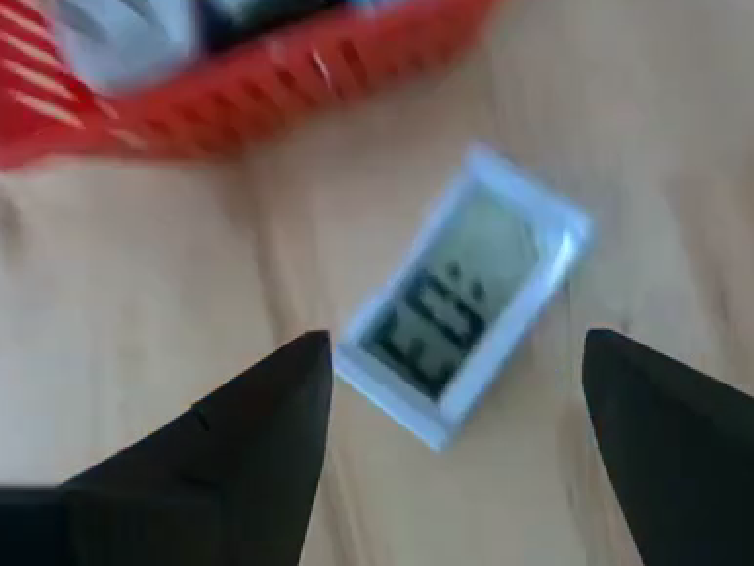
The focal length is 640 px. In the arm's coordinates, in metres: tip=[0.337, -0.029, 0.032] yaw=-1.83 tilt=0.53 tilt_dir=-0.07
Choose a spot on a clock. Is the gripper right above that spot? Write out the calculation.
Clock: at (461, 297)
Spot straight below the gripper: (465, 351)
Error right in the image ~ 0.000 m
Error up in the image ~ 0.012 m
Image right, in the arm's axes = (cos(yaw), sin(yaw)) = (cos(-1.83), sin(-1.83)) = (-0.256, -0.967)
Image up, in the arm's axes = (-sin(yaw), cos(yaw)) = (0.967, -0.256)
Move = error right * image right + error up * image up = 0.000 * (-0.256, -0.967) + 0.012 * (0.967, -0.256) = (0.012, -0.003) m
Goal = tip + move = (0.337, -0.029) + (0.012, -0.003) = (0.349, -0.032) m
Length of the move = sqrt(0.012**2 + (-0.003)**2) = 0.012 m
Lined up (within 0.02 m)? 0.012 < 0.02, so yes
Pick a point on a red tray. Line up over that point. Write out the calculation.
Red tray: at (243, 71)
Spot straight below the gripper: (465, 351)
Error right in the image ~ -0.035 m
Error up in the image ~ 0.048 m
Image right, in the arm's axes = (cos(yaw), sin(yaw)) = (cos(-1.83), sin(-1.83)) = (-0.256, -0.967)
Image up, in the arm's axes = (-sin(yaw), cos(yaw)) = (0.967, -0.256)
Move = error right * image right + error up * image up = -0.035 * (-0.256, -0.967) + 0.048 * (0.967, -0.256) = (0.055, 0.022) m
Goal = tip + move = (0.337, -0.029) + (0.055, 0.022) = (0.392, -0.007) m
Length of the move = sqrt(0.055**2 + 0.022**2) = 0.059 m
Already lined up (within 0.02 m)? 0.059 >= 0.02, so no
